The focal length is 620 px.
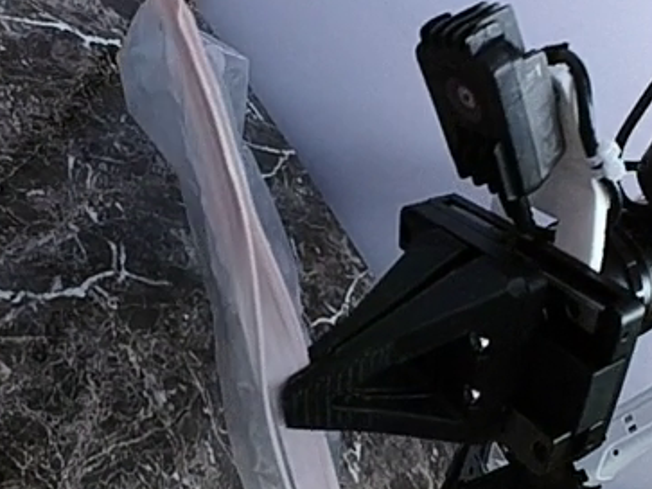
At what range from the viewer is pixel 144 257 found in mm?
432

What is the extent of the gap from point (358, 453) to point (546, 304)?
366 mm

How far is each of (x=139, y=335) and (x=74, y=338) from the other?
2.13 inches

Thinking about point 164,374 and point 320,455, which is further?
point 164,374

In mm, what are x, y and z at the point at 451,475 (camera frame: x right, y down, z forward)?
(140, 251, 633)

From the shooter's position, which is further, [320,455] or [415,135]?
[415,135]

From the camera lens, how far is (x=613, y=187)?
18.3 centimetres

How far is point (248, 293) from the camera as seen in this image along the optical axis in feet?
0.561

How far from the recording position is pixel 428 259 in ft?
0.662

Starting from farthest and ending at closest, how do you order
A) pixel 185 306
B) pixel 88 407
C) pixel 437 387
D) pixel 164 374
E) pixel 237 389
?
pixel 185 306 → pixel 164 374 → pixel 88 407 → pixel 437 387 → pixel 237 389

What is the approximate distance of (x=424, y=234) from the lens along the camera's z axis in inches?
8.44

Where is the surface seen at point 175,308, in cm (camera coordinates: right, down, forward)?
(-10.7, 4.6, 42.9)

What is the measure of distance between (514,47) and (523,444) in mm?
129

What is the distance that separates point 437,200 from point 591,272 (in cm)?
7.1

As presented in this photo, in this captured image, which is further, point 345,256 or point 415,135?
point 415,135

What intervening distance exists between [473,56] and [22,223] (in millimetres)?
301

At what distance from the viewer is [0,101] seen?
0.385m

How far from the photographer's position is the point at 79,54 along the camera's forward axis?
1.627ft

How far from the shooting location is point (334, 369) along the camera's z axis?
180 mm

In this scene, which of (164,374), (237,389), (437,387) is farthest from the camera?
(164,374)

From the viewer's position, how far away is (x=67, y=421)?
30.3 cm

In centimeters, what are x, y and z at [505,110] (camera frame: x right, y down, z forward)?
(4.9, -3.6, 16.0)

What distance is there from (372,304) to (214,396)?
0.253 meters
